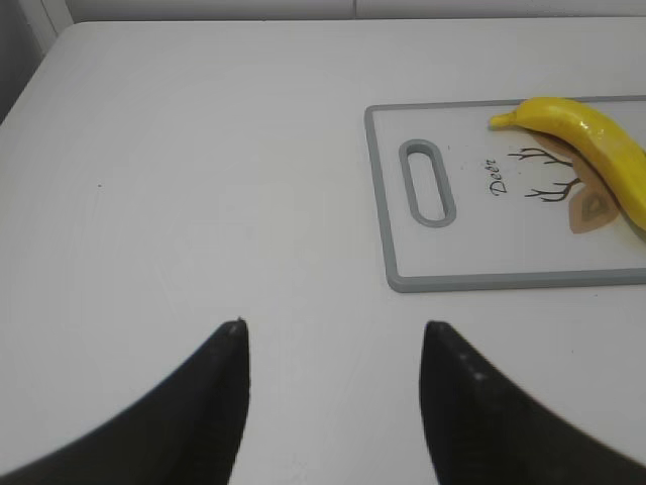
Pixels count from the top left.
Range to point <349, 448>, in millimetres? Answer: 320
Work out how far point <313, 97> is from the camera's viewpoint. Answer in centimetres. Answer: 55.2
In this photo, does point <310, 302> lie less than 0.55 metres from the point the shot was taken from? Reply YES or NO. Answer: YES
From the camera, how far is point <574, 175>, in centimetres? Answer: 46.2
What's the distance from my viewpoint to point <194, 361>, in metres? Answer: 0.096
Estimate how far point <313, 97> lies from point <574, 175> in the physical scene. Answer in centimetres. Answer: 27.7
